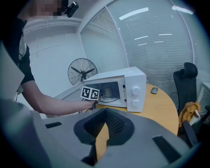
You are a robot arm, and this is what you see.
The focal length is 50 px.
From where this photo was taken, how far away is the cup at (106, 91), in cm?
43.2 centimetres.
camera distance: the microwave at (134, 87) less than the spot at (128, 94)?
Yes.
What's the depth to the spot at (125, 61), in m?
0.758 metres.
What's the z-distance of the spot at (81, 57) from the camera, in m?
1.313 metres.
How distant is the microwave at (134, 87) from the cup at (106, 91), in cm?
26.0 centimetres.
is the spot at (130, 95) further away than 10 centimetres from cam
Yes.
